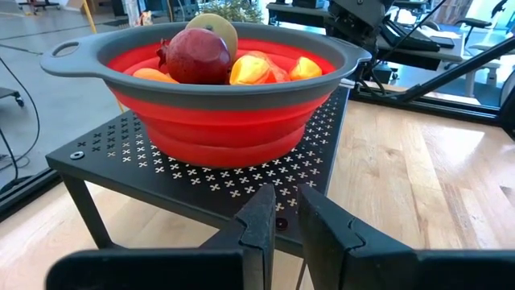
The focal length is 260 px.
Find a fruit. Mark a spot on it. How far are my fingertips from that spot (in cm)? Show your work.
Where the fingertips would meet: pixel (283, 193), depth ≈ 11.0 cm
Fruit: pixel (195, 56), depth ≈ 18.0 cm
Ahead = object depth - fingertip depth = 18.0 - 11.0 = 7.0 cm
Right of the fingertips ≈ -5.4 cm
Down from the fingertips ≈ -8.2 cm
Straight-line distance = √(ahead² + right² + down²) = √(7.0² + (-5.4)² + (-8.2)²) = 12.1 cm
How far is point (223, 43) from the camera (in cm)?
19.1
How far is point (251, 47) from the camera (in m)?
0.287
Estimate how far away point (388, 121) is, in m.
0.583
